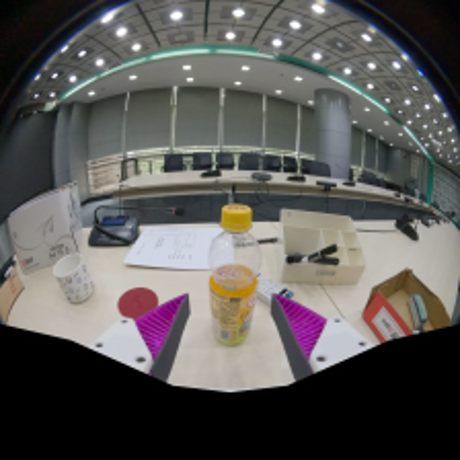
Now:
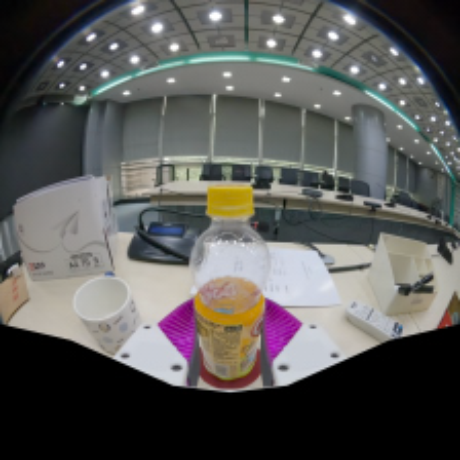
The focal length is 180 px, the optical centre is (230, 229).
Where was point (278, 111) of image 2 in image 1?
[239, 99]
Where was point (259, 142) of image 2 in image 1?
[220, 130]
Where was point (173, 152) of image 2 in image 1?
[136, 147]
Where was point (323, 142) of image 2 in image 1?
[285, 126]
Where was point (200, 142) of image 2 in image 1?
[161, 134]
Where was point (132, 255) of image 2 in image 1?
[91, 243]
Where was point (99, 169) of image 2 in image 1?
[67, 170]
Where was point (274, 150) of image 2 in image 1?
[235, 137]
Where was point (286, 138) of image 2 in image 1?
[247, 124]
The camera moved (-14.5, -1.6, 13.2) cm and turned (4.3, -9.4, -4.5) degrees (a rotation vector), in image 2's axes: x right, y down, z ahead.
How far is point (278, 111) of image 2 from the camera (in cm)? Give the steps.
Same point in image 1: (239, 99)
Lens distortion: too large to triangulate
Depth ≈ 438.2 cm
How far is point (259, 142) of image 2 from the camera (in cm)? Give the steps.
Same point in image 1: (220, 130)
Lens distortion: too large to triangulate
Depth ≈ 468.8 cm
